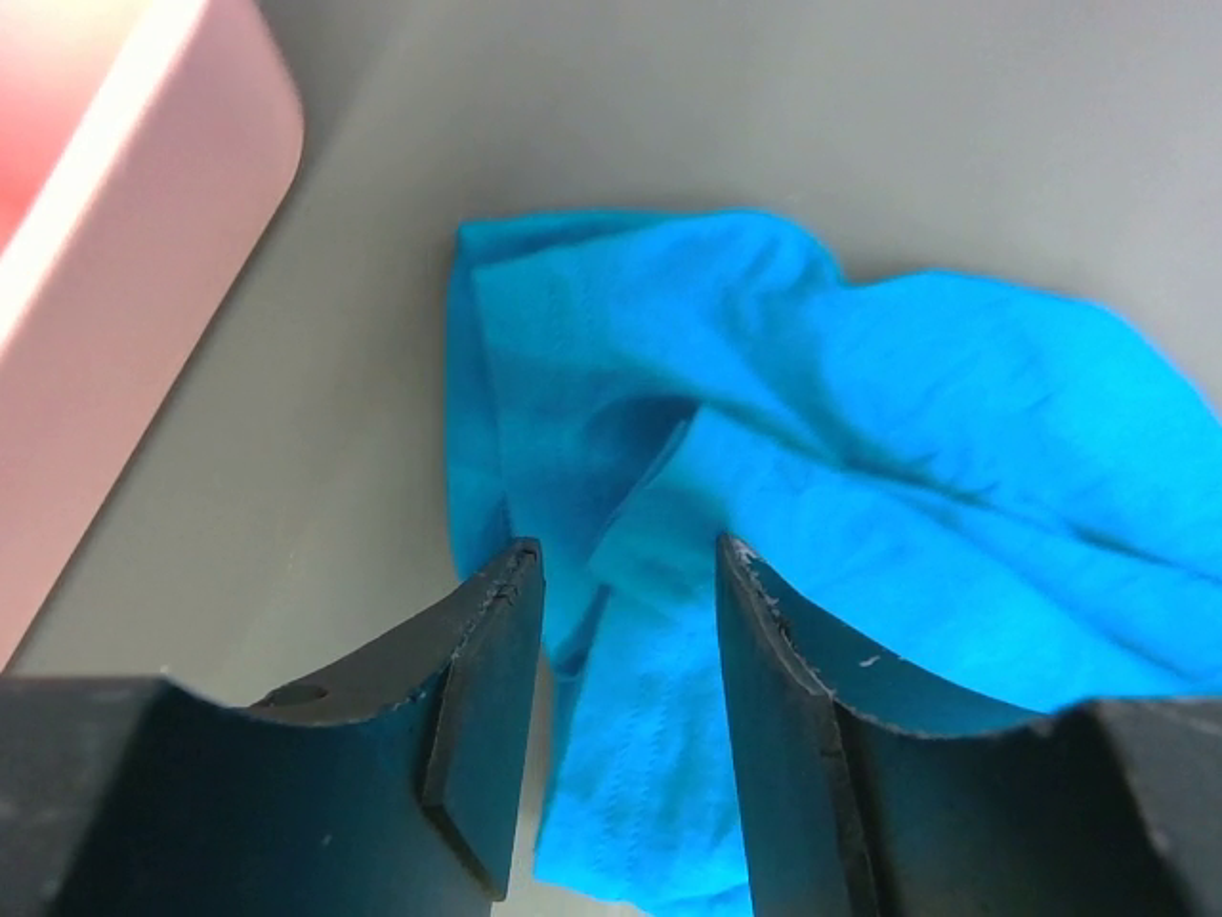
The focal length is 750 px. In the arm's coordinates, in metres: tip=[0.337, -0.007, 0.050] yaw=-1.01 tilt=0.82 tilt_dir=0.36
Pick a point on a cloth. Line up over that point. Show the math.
Cloth: at (965, 459)
Spot straight below the gripper: (608, 539)
Offset right in the picture ≈ 0.091 m
Offset up in the picture ≈ 0.016 m
Picture right, in the arm's axes = (cos(yaw), sin(yaw)) = (cos(-1.01), sin(-1.01)) = (0.532, -0.847)
Picture up, in the arm's axes = (-sin(yaw), cos(yaw)) = (0.847, 0.532)
Move = offset right · picture right + offset up · picture up = 0.091 · (0.532, -0.847) + 0.016 · (0.847, 0.532) = (0.062, -0.069) m
Target = tip + move = (0.337, -0.007) + (0.062, -0.069) = (0.399, -0.076) m
Length of the move = √(0.062² + (-0.069)²) = 0.093 m
Already lined up (within 0.02 m)? 0.093 ≥ 0.02, so no
